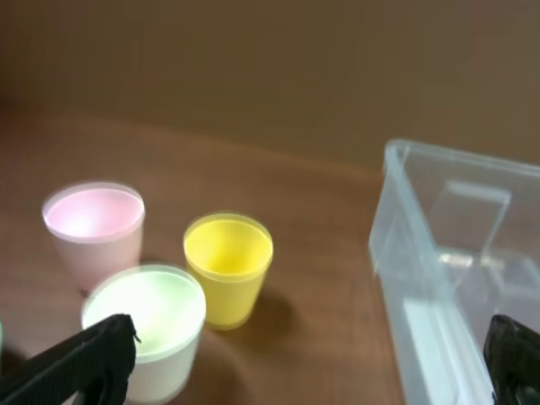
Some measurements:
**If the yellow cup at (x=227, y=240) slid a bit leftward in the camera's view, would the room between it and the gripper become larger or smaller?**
larger

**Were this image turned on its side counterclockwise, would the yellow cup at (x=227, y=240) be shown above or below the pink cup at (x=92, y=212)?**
above

